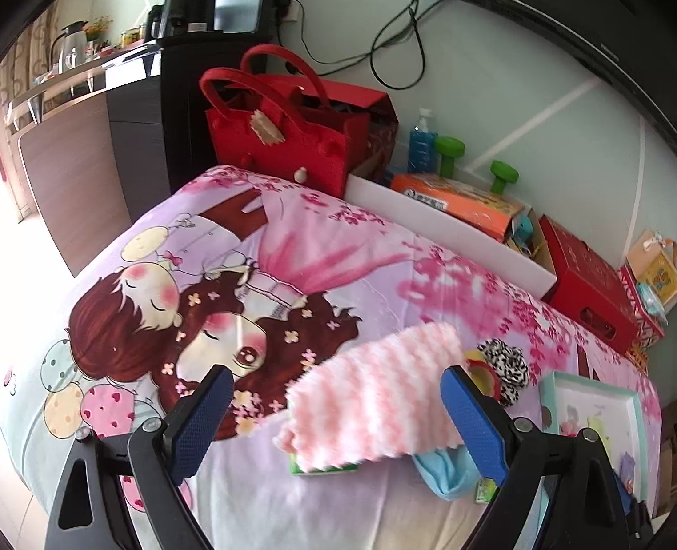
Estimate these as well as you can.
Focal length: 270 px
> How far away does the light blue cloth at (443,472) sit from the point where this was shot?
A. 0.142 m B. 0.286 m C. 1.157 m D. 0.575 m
A.
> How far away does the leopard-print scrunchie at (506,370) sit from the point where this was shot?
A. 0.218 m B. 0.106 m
A.
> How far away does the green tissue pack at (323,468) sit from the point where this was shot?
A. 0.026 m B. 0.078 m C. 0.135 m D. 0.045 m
C.
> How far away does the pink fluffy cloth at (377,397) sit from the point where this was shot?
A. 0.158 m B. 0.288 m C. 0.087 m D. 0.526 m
A.
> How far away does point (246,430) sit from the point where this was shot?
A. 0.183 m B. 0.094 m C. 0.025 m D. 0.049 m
A.
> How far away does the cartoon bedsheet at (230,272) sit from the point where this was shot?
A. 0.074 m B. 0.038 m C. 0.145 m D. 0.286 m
D.
